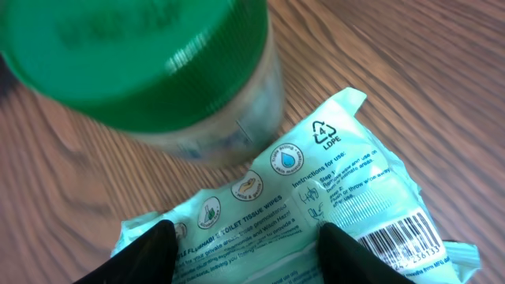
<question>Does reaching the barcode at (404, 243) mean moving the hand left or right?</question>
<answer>right</answer>
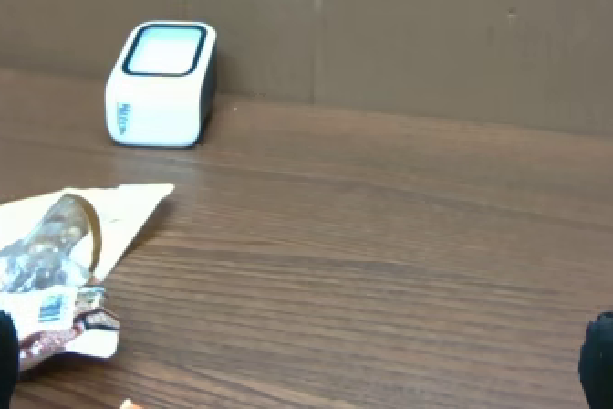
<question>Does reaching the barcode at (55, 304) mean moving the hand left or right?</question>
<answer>left</answer>
